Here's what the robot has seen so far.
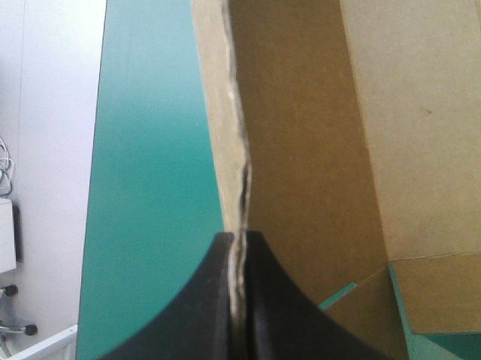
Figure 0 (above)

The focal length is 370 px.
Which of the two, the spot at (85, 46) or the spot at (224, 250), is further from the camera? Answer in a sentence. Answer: The spot at (85, 46) lies farther out.
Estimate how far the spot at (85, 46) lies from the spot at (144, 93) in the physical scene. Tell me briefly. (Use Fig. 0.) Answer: Just about 187.8 centimeters.
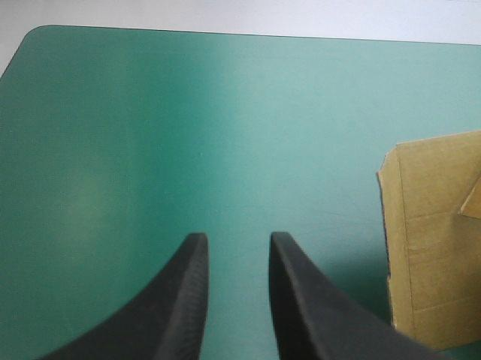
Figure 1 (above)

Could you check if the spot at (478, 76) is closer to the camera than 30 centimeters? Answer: Nope
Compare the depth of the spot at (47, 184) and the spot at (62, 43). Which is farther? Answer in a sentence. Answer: It's the spot at (62, 43).
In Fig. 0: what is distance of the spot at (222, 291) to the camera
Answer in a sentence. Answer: It's about 8.2 centimeters away.
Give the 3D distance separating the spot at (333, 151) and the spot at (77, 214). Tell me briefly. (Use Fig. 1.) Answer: 29.0 centimeters or so.
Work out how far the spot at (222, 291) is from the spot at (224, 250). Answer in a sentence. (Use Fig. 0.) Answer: My estimate is 2.0 centimeters.
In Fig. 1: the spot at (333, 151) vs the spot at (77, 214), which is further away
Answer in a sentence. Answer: The more distant is the spot at (333, 151).
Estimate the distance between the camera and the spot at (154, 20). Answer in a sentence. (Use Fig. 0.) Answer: I'd estimate 41.2 centimeters.
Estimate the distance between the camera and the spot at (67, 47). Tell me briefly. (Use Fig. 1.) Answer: Around 54.5 centimeters.
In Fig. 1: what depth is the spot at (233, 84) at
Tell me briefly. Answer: Maybe 51.0 centimeters.
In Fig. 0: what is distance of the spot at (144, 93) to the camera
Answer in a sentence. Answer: It's 42.7 centimeters away.
